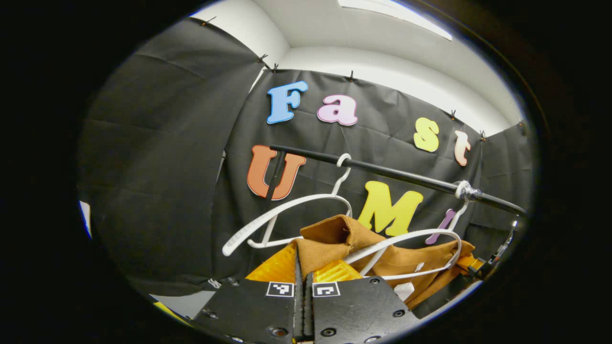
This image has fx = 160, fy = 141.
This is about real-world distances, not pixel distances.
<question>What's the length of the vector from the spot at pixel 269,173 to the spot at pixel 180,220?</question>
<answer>Close to 55.1 centimetres.</answer>
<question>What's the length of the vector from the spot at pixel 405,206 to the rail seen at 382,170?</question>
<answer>Close to 53.5 centimetres.</answer>
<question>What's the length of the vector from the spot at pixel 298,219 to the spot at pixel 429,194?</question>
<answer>Close to 67.1 centimetres.</answer>
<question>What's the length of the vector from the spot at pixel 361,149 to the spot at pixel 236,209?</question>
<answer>Close to 72.3 centimetres.</answer>
